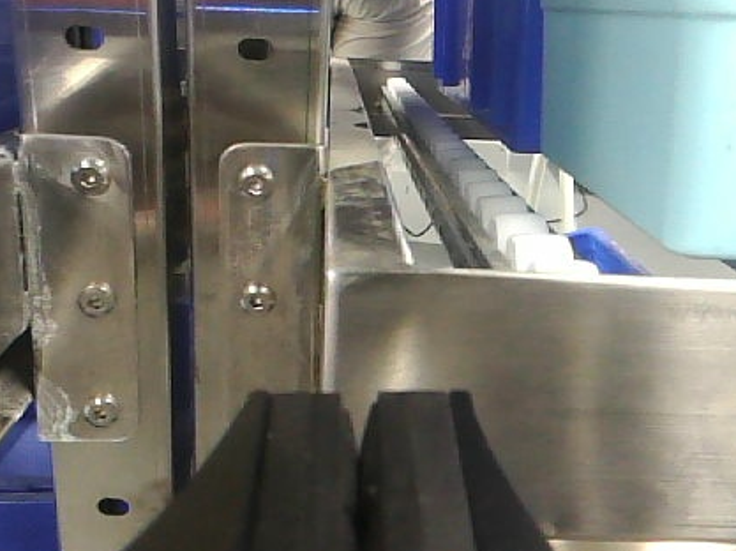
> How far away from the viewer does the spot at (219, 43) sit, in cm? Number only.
29.7
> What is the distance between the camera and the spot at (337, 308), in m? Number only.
0.217
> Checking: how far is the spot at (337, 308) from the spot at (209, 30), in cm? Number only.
13.0
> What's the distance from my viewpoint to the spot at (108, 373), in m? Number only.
0.343
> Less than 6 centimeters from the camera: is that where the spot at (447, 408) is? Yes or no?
No.
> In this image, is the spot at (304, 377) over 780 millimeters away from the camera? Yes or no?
No.
